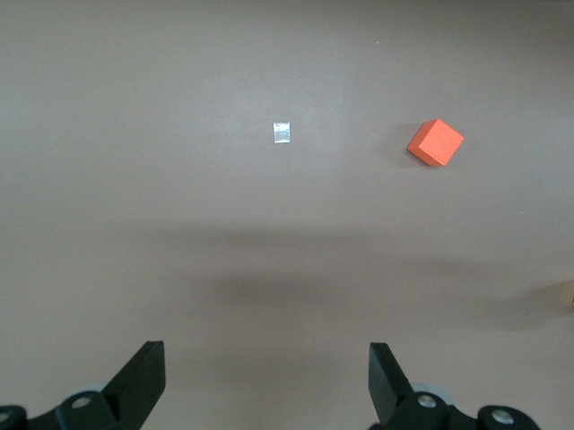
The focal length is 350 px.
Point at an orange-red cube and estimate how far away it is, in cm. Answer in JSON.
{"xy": [437, 141], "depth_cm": 49.6}
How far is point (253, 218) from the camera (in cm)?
55.0
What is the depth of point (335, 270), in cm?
56.8
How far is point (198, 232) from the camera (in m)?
0.550
